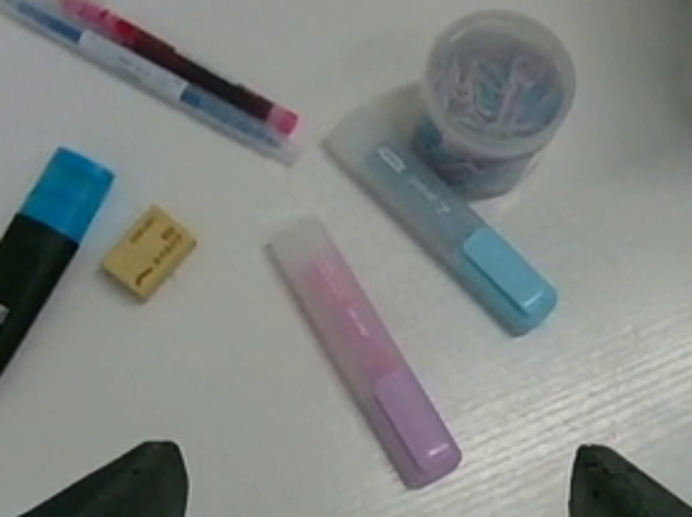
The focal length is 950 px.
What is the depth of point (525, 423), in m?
0.391
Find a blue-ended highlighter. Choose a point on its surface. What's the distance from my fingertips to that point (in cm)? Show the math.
Where the fingertips would meet: pixel (372, 463), depth ~ 14.9 cm
Blue-ended highlighter: pixel (443, 224), depth ~ 39.2 cm
Forward = object depth - fingertip depth = 39.2 - 14.9 = 24.3 cm
Right of the fingertips ~ 1.9 cm
Down from the fingertips ~ -7.2 cm
Total distance = sqrt(forward**2 + right**2 + down**2) = sqrt(24.3**2 + 1.9**2 + (-7.2)**2) = 25.4 cm
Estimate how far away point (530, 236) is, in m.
0.409
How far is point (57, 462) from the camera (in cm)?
36.2
